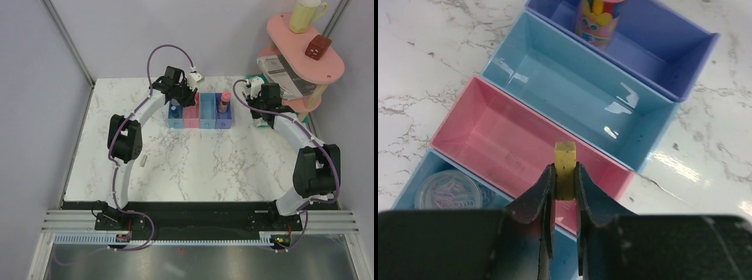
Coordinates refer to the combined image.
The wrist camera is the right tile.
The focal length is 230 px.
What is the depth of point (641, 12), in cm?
23.1
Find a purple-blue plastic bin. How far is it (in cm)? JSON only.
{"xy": [670, 47], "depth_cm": 25.3}
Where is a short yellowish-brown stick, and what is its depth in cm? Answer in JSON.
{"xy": [565, 153], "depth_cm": 14.1}
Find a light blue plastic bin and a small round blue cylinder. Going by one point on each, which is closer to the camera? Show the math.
Light blue plastic bin: at (571, 87), depth ≈ 27.3 cm
Small round blue cylinder: at (449, 191), depth ≈ 22.5 cm
Depths: 22.5 < 27.3
Closer: small round blue cylinder
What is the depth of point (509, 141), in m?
0.267
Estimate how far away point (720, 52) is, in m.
0.288
